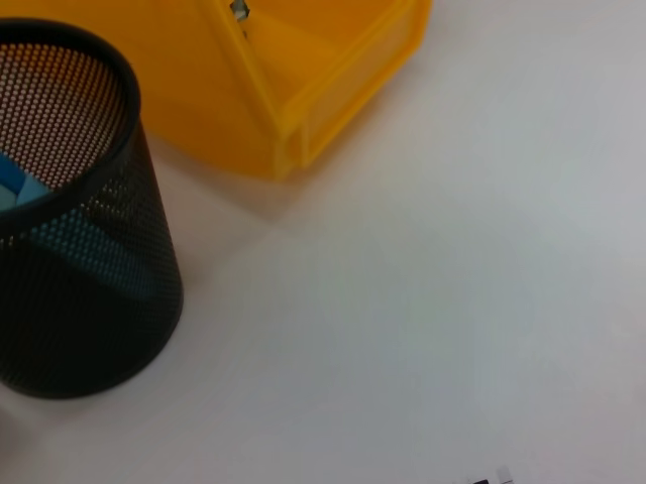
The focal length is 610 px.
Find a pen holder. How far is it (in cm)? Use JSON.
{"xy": [81, 281], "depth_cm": 18.1}
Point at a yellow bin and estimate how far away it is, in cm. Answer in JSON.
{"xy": [302, 111], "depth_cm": 23.6}
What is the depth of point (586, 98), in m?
0.34
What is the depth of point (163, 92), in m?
0.26
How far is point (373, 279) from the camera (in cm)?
26.4
